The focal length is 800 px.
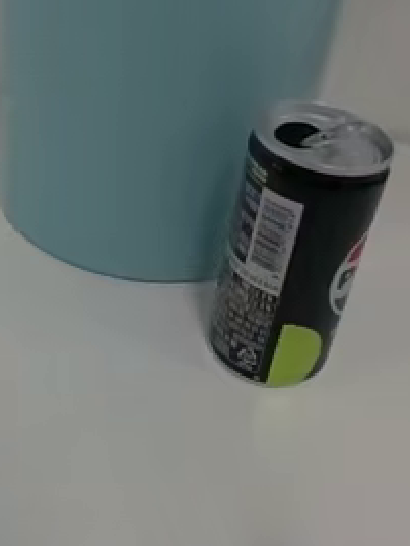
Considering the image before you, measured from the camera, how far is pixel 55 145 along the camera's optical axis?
34.0cm

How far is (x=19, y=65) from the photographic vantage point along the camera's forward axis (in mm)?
337

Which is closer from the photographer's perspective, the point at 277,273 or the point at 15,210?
the point at 277,273

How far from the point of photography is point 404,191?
48.1 centimetres

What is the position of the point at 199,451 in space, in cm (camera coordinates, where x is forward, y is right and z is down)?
(28.7, -0.2, 6.3)

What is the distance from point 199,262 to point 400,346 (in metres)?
0.098

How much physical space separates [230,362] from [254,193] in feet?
0.254

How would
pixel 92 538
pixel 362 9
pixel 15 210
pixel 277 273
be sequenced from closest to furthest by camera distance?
pixel 92 538
pixel 277 273
pixel 15 210
pixel 362 9

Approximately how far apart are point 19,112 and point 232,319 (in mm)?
132

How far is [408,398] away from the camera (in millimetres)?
328

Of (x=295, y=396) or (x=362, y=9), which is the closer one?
(x=295, y=396)

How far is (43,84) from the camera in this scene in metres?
0.328

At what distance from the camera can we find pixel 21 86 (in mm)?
343

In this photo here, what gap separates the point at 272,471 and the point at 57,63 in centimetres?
17.7

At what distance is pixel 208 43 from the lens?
0.986ft

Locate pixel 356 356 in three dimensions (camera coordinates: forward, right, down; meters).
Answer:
(0.348, 0.066, 0.036)

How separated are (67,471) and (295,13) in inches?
7.47

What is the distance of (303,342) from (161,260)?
8.4 cm

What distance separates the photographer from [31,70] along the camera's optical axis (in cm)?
33.0

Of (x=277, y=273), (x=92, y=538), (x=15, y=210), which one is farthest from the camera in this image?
(x=15, y=210)

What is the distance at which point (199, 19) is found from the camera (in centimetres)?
29.3

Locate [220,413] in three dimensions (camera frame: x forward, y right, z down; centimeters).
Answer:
(30.5, 0.6, 5.3)

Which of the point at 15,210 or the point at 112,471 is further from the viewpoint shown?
the point at 15,210
